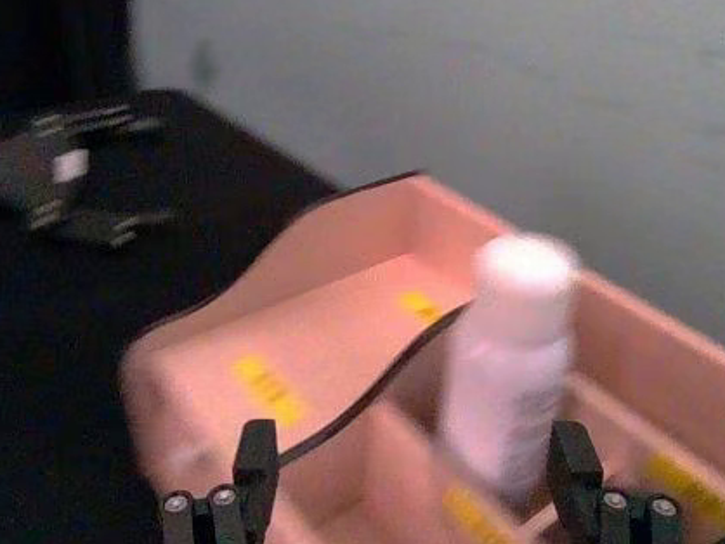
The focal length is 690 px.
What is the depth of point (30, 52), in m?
0.920
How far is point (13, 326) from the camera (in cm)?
47.9
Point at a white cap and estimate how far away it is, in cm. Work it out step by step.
Position in the image: (528, 272)
Edges: (519, 342), (530, 235)
Size in the image = sqrt((530 - 519)^2 + (342 - 235)^2) = 108 px
True size: about 3.8 cm
Depth = focal length * true size / size in the image = 690 * 3.8 / 108 = 24.3 cm
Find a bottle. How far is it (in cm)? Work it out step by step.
Position in the image: (512, 347)
Edges: (448, 348), (562, 378)
Size in the image = sqrt((562 - 448)^2 + (378 - 348)^2) = 118 px
True size: about 4.2 cm
Depth = focal length * true size / size in the image = 690 * 4.2 / 118 = 24.6 cm
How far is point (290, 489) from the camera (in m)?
0.279
